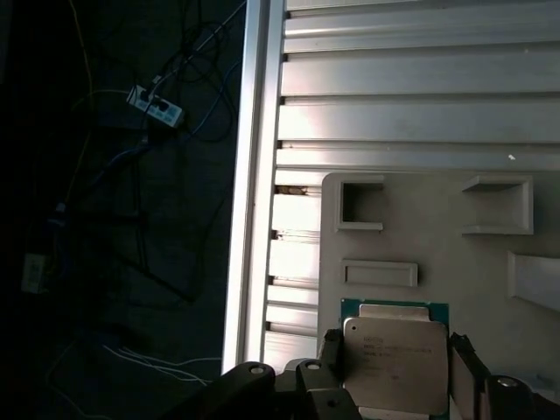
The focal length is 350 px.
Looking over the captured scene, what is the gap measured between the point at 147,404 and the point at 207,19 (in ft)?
4.187

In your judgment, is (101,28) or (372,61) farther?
(101,28)

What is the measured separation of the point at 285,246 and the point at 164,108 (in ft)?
3.332

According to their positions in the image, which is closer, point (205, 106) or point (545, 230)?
point (545, 230)

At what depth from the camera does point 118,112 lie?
121.2 cm

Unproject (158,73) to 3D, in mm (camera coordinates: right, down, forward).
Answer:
(-406, -487, 1168)

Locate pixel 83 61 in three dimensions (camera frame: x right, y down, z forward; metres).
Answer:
(-0.732, -0.581, 1.287)

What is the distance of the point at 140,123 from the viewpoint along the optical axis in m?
1.165

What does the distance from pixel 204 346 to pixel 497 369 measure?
975 mm

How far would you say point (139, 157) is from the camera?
120.2 centimetres

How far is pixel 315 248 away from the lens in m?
0.274

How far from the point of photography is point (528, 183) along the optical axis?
21.8cm

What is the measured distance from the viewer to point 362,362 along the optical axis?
14.3cm

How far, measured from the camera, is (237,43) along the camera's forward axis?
1.098 metres

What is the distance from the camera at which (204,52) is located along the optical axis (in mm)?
1134

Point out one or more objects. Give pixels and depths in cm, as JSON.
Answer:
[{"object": "grey fixture tray", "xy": [437, 236], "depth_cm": 24.9}, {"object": "cpu", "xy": [394, 363], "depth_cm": 14.1}]

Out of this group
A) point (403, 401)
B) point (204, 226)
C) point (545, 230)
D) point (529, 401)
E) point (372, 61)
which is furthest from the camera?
point (204, 226)

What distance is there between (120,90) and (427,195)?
124.9 cm
